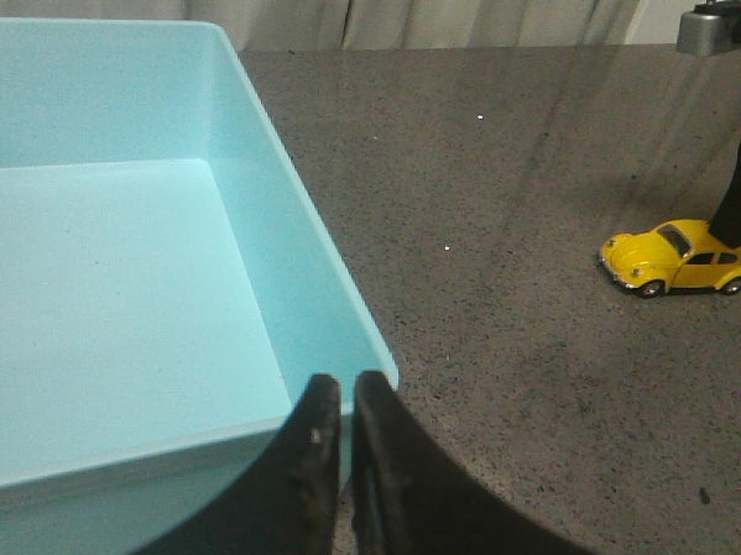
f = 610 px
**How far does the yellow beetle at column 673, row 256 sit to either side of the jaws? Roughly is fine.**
Right by 22 cm.

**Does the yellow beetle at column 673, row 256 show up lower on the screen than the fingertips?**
No.

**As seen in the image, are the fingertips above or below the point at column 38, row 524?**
Above.

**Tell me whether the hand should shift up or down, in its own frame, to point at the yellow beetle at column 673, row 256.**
Down.

